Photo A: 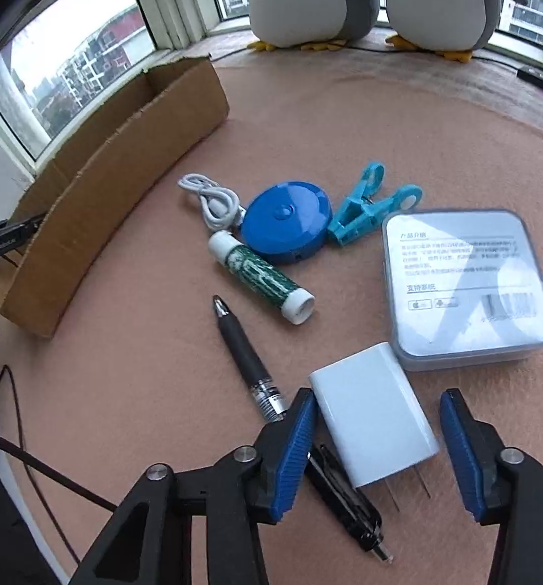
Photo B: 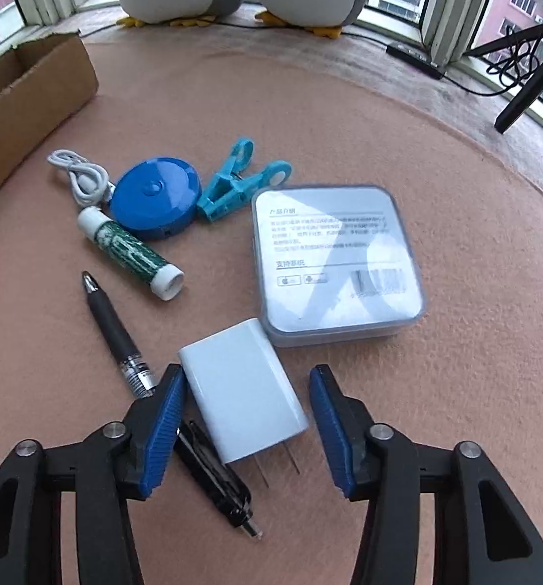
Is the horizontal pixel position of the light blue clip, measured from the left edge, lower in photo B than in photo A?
Yes
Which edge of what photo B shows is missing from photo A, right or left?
Right
